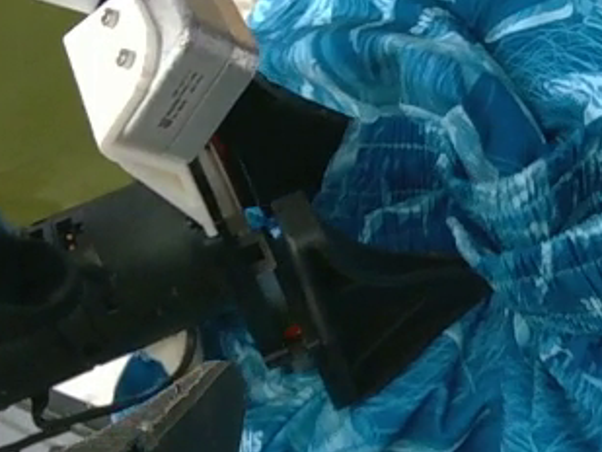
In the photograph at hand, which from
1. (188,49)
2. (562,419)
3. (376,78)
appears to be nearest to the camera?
(188,49)

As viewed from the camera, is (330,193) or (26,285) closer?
(26,285)

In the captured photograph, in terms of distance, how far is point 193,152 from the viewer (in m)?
0.26

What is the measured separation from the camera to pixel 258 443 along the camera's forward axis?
1.073ft

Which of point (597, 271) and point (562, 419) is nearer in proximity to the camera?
point (597, 271)

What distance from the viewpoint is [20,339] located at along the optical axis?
0.29 metres

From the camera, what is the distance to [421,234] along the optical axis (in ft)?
1.06

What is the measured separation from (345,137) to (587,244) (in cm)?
12.2

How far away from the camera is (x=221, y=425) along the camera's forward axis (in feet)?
0.45

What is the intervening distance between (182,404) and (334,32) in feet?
0.91

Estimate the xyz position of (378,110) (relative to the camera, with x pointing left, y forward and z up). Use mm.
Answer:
(-33, 354, 48)

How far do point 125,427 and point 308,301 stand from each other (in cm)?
17.1

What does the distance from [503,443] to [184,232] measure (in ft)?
0.46

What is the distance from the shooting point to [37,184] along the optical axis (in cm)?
55.3

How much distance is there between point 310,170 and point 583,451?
0.15m

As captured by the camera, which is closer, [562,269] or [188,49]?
[188,49]

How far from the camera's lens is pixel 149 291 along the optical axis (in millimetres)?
298

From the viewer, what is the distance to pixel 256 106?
12.72 inches

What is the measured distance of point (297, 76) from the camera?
15.51 inches

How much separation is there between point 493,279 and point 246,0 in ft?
1.04

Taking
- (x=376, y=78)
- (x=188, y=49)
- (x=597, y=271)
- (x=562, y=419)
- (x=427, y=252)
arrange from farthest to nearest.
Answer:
(x=376, y=78), (x=427, y=252), (x=562, y=419), (x=597, y=271), (x=188, y=49)

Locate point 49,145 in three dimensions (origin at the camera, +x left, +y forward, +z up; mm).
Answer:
(148, 551, 48)

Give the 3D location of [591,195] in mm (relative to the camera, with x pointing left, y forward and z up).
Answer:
(-99, 278, 11)
